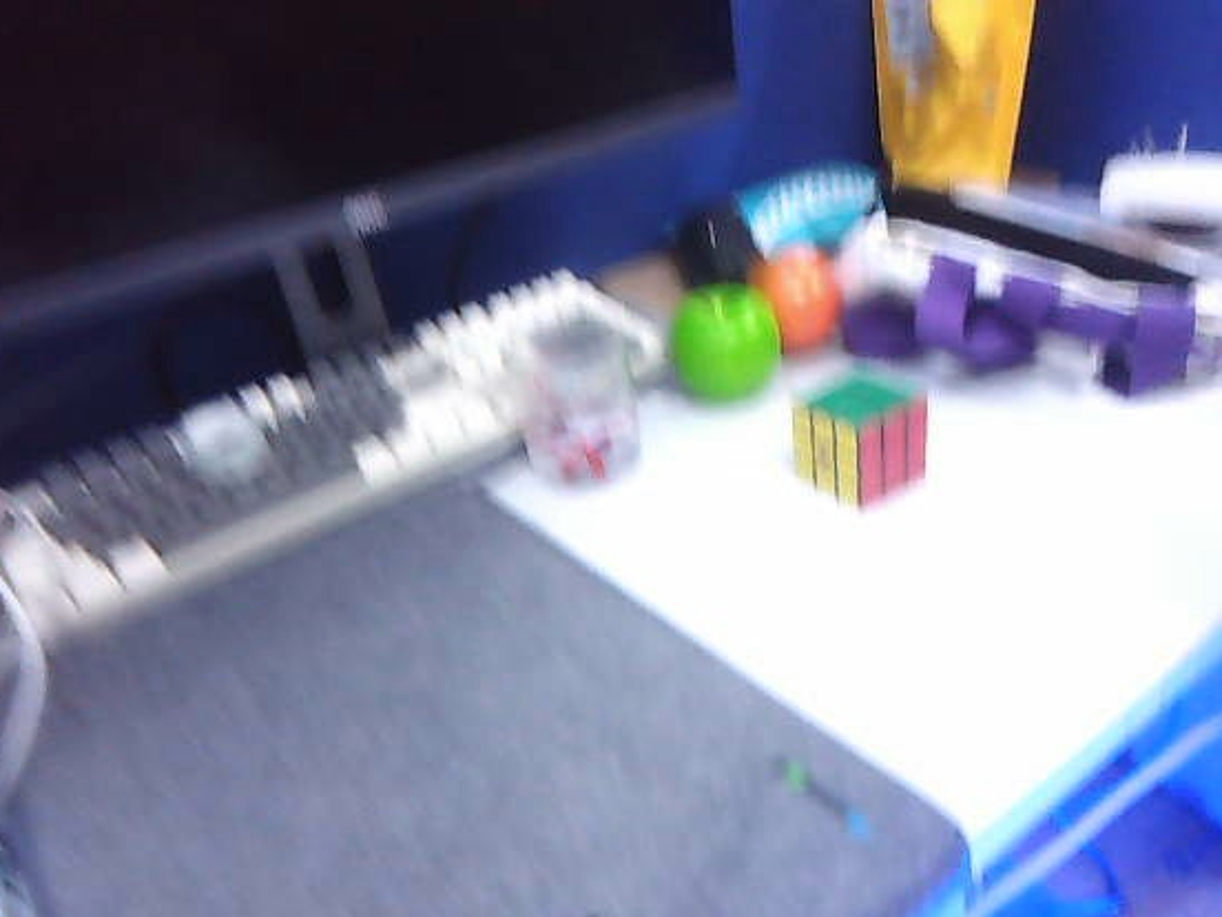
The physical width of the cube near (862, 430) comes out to 0.078 m.
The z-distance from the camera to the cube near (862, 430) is 0.557 m.
